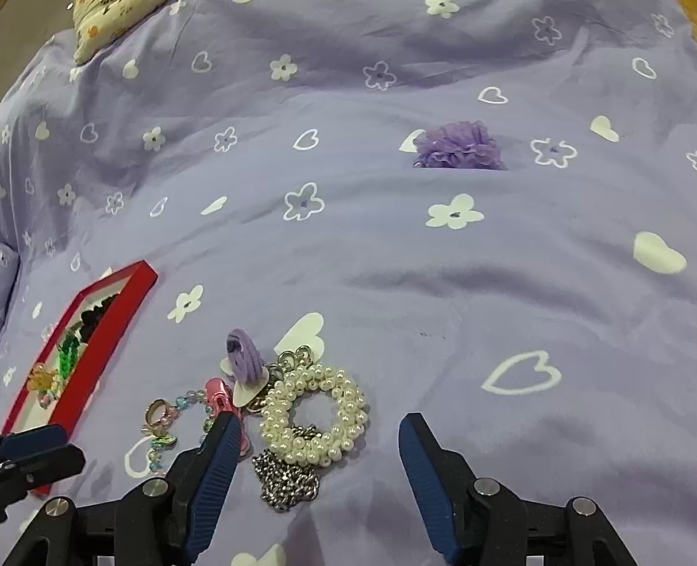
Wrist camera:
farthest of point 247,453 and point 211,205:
point 211,205
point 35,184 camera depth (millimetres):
506
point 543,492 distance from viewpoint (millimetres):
100
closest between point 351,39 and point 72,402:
point 72,402
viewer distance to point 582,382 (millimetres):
129
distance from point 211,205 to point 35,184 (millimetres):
501
